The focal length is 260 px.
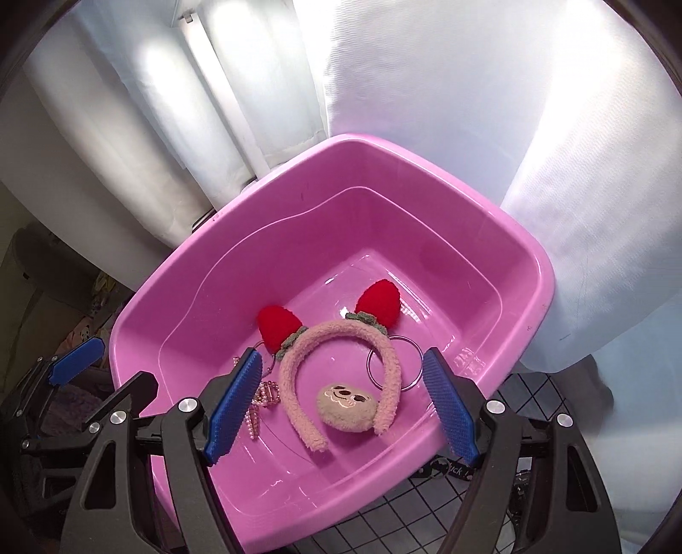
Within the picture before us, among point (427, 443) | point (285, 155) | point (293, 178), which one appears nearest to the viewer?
point (427, 443)

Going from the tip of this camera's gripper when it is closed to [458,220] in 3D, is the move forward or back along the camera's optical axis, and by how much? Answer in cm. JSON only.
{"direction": "forward", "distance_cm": 7.2}

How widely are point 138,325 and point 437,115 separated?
35.2 centimetres

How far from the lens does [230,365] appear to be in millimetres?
343

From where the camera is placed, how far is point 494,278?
20.2cm

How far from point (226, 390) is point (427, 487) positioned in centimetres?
30.2

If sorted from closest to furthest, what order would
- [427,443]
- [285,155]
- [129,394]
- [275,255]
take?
[129,394] → [427,443] → [275,255] → [285,155]

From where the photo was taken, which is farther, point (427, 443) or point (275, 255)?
point (275, 255)

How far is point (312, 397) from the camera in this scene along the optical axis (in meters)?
0.308

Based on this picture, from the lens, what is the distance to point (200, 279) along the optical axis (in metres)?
0.240

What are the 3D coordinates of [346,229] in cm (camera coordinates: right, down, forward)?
(0.3, -8.0, 33.0)

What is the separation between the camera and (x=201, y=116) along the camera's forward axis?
29.1 cm

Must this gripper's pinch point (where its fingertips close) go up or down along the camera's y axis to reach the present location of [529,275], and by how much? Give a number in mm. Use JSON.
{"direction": "up", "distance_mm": 48}

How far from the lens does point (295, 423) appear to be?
0.829ft

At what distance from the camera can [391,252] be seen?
340mm

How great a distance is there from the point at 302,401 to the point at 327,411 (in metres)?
0.077

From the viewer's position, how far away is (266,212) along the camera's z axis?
243 mm

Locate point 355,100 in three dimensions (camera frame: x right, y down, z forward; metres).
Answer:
(0.011, -0.171, 0.189)

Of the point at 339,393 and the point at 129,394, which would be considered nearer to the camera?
the point at 129,394

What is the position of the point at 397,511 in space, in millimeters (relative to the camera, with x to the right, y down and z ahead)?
(68, 275, 235)

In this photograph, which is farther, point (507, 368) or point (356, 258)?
point (356, 258)

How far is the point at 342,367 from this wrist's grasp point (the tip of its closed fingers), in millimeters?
199

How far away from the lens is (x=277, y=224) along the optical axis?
262 millimetres

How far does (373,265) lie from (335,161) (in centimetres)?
16.8

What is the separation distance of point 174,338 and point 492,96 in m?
0.397

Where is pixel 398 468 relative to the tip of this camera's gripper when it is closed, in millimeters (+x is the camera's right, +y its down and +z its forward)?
(28, 59, -14)

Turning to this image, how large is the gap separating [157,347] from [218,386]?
228 millimetres
